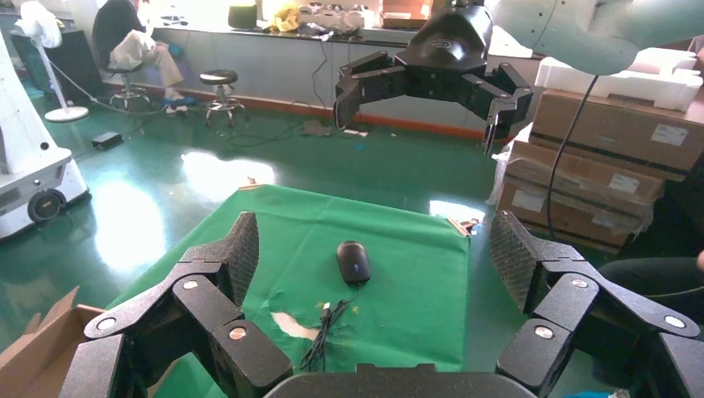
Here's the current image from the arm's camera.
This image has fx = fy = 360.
Camera-to-mouse at pixel <354, 261> range, in m? Round it. Reply in plain English.
Answer: From the lens, the mouse at pixel <354, 261> is about 0.7 m away.
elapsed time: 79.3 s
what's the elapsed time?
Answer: 79.3 s
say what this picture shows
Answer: A gripper's wrist view of a black computer mouse and its bundled cable on a green cloth, with another robot gripper hanging above.
distance from camera to the surface at <447, 139>, in m? Round it. Reply in plain English.
Answer: The depth of the surface at <447, 139> is 3.0 m.
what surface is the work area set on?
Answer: a green cloth-covered surface
In three-dimensional space, how far apart are the surface at <543, 247> and the mouse at pixel <354, 261>, in m? Round it. Reply in plain English.
Answer: The 3D distance between the surface at <543, 247> and the mouse at pixel <354, 261> comes to 0.6 m.
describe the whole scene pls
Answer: A black mouse and a bundled cable lie on a green covering in front of the camera's gripper, with a second black gripper on a pale arm overhead. Behind is a room with a shiny green floor, a stool, a seated person and a long counter by the windows. Cardboard boxes are stacked on the right and an open one sits at lower left.
